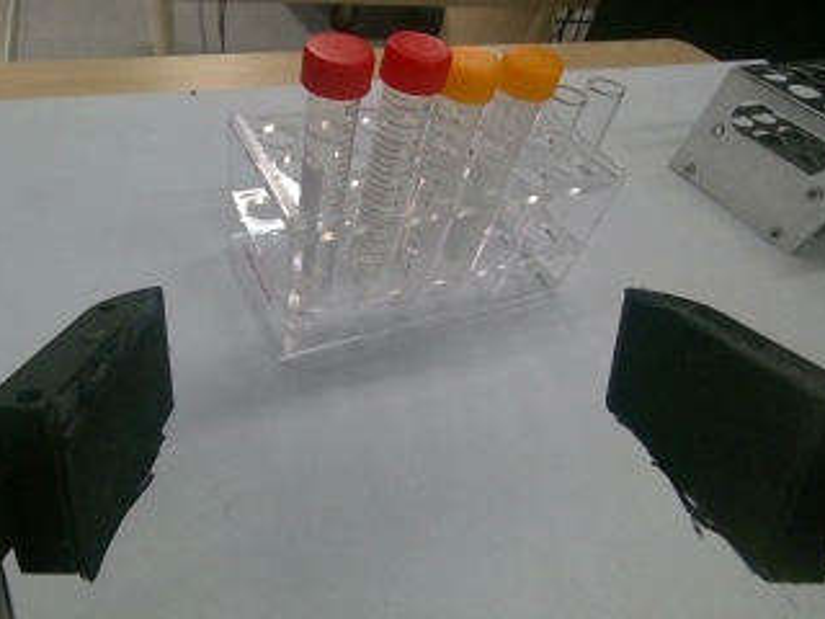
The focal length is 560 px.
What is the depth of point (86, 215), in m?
0.288
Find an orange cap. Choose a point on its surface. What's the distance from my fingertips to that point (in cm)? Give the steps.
Where the fingertips would meet: at (381, 319), depth ≈ 11.2 cm
Orange cap: at (532, 63), depth ≈ 18.7 cm
Forward = object depth - fingertip depth = 18.7 - 11.2 = 7.5 cm
Right of the fingertips ≈ 5.7 cm
Down from the fingertips ≈ -8.5 cm
Total distance = sqrt(forward^2 + right^2 + down^2) = sqrt(7.5^2 + 5.7^2 + (-8.5)^2) = 12.7 cm
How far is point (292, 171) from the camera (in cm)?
21.3
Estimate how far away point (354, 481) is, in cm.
20.7
